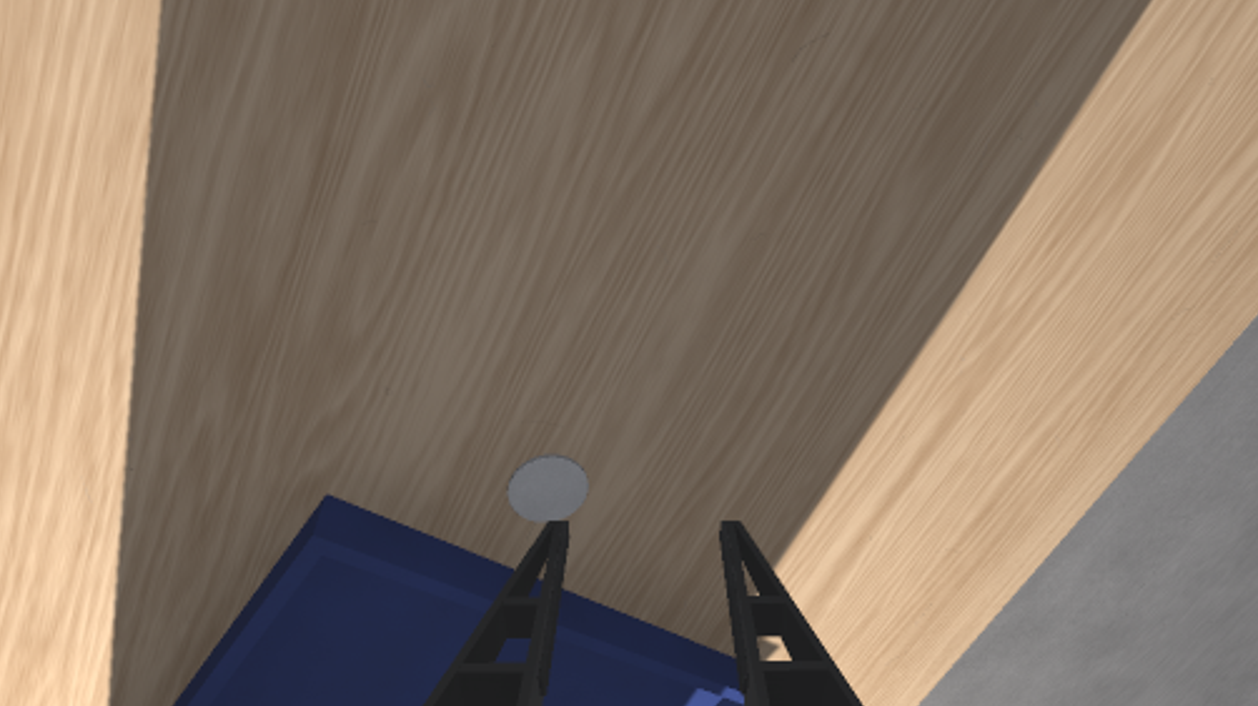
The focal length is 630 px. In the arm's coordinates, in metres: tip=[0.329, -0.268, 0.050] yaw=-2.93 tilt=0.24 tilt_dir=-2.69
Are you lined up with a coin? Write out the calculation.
Coin: pixel (547, 489)
Spot straight below the gripper: (610, 430)
Gap right in the picture: about -0.019 m
Gap up in the picture: about -0.016 m
Picture right, in the arm's axes = (cos(yaw), sin(yaw)) = (cos(-2.93), sin(-2.93)) = (-0.978, -0.210)
Picture up, in the arm's axes = (-sin(yaw), cos(yaw)) = (0.210, -0.978)
Move = gap right * picture right + gap up * picture up = -0.019 * (-0.978, -0.210) + (-0.016) * (0.210, -0.978) = (0.015, 0.020) m
Goal = tip + move = (0.329, -0.268) + (0.015, 0.020) = (0.344, -0.248) m
Distance to move = sqrt(0.015^2 + 0.020^2) = 0.025 m
Lined up (within 0.02 m)? 0.025 >= 0.02, so no
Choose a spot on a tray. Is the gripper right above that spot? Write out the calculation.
Tray: pixel (362, 697)
Spot straight below the gripper: (610, 430)
Gap right in the picture: about -0.082 m
Gap up in the picture: about -0.087 m
Picture right, in the arm's axes = (cos(yaw), sin(yaw)) = (cos(-2.93), sin(-2.93)) = (-0.978, -0.210)
Picture up, in the arm's axes = (-sin(yaw), cos(yaw)) = (0.210, -0.978)
Move = gap right * picture right + gap up * picture up = -0.082 * (-0.978, -0.210) + (-0.087) * (0.210, -0.978) = (0.062, 0.102) m
Goal = tip + move = (0.329, -0.268) + (0.062, 0.102) = (0.391, -0.166) m
Distance to move = sqrt(0.062^2 + 0.102^2) = 0.119 m
Lined up (within 0.02 m)? 0.119 >= 0.02, so no
